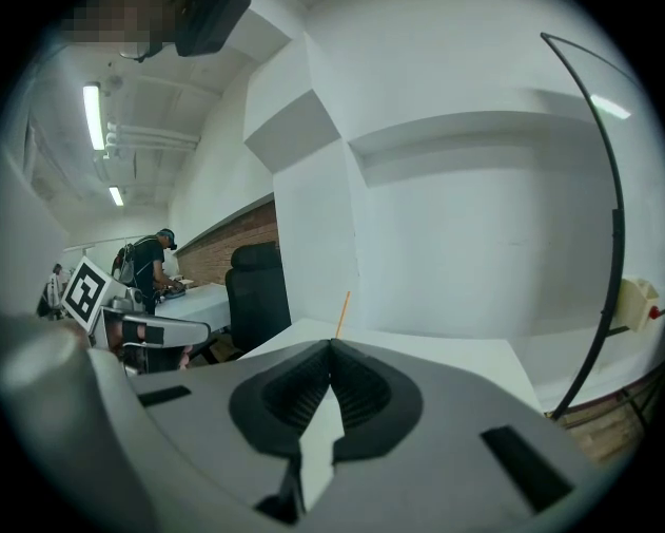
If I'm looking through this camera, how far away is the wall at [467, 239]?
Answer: 18.8 in
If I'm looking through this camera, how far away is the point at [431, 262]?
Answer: 22.2 in
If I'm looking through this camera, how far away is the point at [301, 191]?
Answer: 24.2 in
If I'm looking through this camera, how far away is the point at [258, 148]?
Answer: 22.3 in
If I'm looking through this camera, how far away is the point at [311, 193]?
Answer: 23.3 in
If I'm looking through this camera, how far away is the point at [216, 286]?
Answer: 63.1 in
